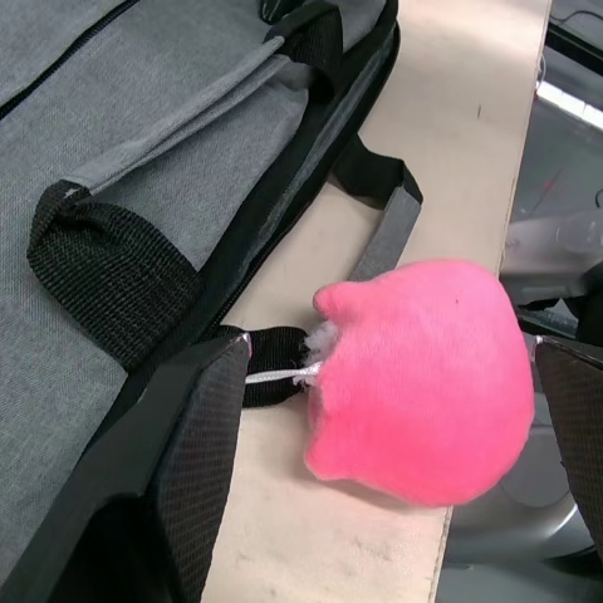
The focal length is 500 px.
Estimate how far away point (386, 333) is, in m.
0.149
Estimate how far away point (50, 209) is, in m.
0.152
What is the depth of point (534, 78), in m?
0.315
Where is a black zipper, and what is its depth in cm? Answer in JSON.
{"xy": [82, 40], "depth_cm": 19.7}
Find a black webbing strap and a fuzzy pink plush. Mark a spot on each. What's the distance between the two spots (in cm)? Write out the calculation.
Black webbing strap: pixel (123, 282), depth ≈ 15.6 cm
Fuzzy pink plush: pixel (422, 388), depth ≈ 14.4 cm
Gap in the image plane ≈ 9.8 cm
Depth gap = 15.6 - 14.4 = 1.2 cm
Total distance = √(gap in the image plane² + depth gap²) = √(9.8² + 1.2²) = 9.9 cm
